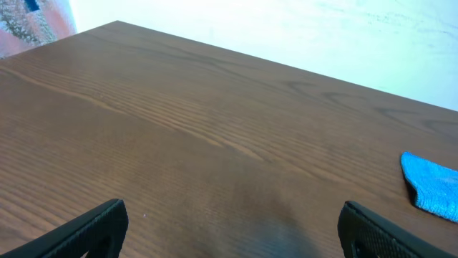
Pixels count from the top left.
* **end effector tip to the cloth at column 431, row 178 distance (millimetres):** 381
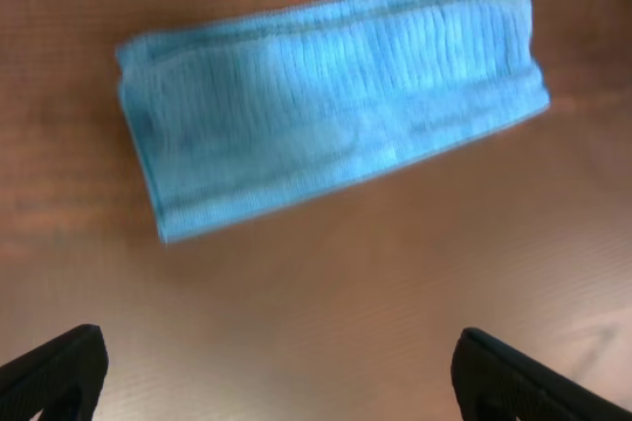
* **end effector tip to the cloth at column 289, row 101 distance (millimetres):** 183
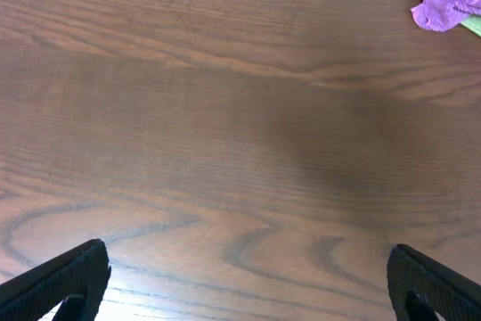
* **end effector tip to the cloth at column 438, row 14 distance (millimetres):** 444
